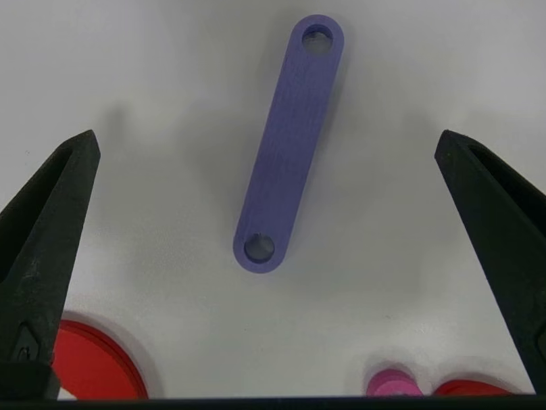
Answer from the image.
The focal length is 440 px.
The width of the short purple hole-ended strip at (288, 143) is 1.8cm.
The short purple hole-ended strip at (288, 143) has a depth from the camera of 14.4cm.
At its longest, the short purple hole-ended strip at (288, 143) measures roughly 8.8cm.
